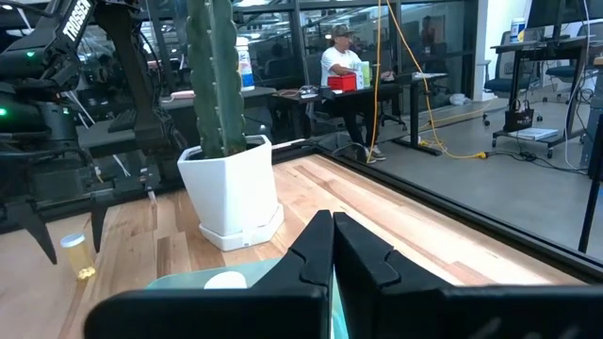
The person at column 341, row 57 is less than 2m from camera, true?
No
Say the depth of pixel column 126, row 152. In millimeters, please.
Somewhere near 1049mm.
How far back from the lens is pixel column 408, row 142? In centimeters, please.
346.5cm or so.
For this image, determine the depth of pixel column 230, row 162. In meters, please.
That's 0.387m.
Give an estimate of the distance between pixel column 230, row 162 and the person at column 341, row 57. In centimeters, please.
242.4cm or so.
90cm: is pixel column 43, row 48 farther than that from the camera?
No
